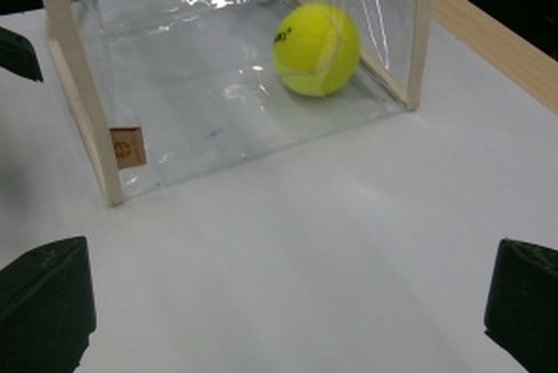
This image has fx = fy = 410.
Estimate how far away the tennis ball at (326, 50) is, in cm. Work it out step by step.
True size: about 6.2 cm
Edges: (273, 50), (358, 50)
Apparent size = 358 - 273 = 85 px
Distance from the camera = focal length * true size / apparent size = 410 * 6.2 / 85 = 29.9 cm
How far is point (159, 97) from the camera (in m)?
0.334
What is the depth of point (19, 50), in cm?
22.0
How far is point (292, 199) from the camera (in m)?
0.278
